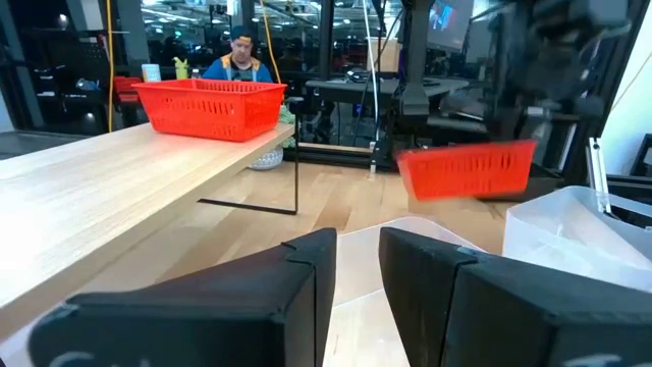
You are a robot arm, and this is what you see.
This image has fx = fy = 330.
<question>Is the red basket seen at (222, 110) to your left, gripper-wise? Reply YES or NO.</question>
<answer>YES</answer>
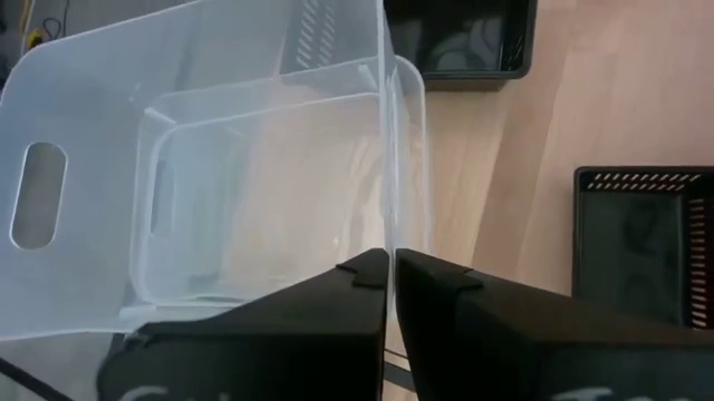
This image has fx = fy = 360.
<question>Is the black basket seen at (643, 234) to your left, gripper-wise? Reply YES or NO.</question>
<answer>NO</answer>
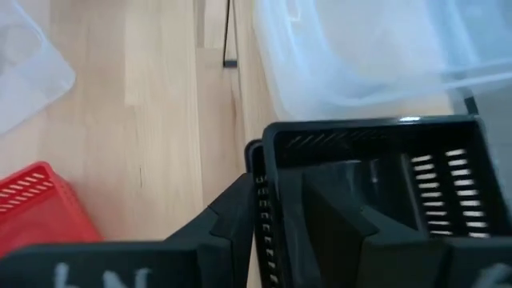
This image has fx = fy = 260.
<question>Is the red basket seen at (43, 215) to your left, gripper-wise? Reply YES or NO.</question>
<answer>YES</answer>
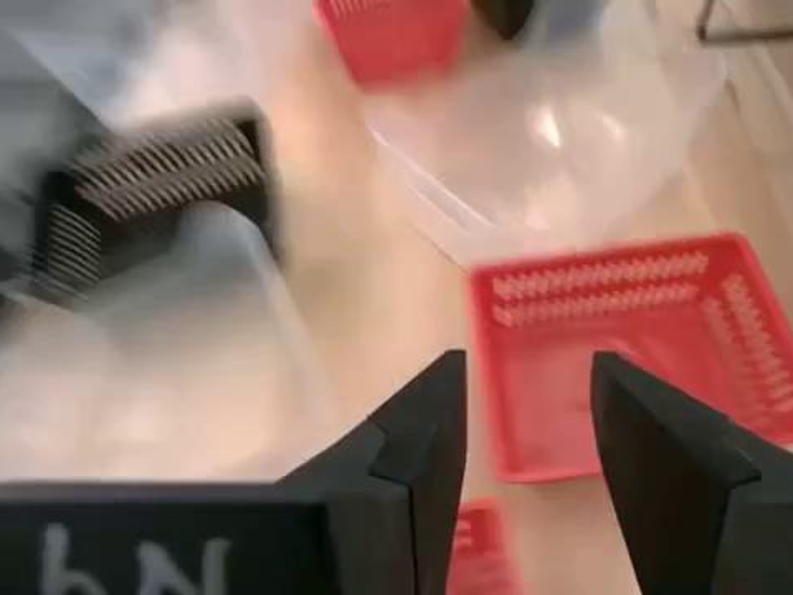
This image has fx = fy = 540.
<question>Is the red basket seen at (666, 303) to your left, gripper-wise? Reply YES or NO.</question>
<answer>NO</answer>
